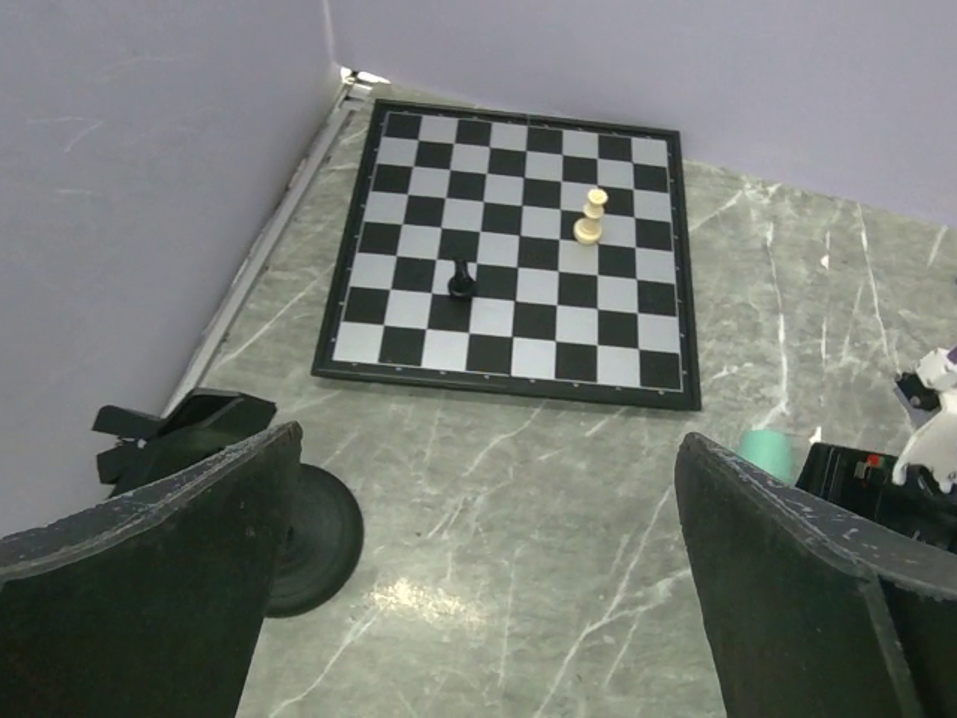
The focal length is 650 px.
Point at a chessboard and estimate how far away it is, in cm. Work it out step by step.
Position in the image: (570, 329)
Edges: (343, 237), (690, 270)
Size in pixels = sqrt((690 - 343)^2 + (270 - 237)^2) = 349 px
Real size ≈ 31.5 cm
Distance = focal length * real size / size in pixels = 650 * 31.5 / 349 = 58.7 cm
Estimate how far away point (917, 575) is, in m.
0.068
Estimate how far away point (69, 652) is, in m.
0.072
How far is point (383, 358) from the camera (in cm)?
52.5
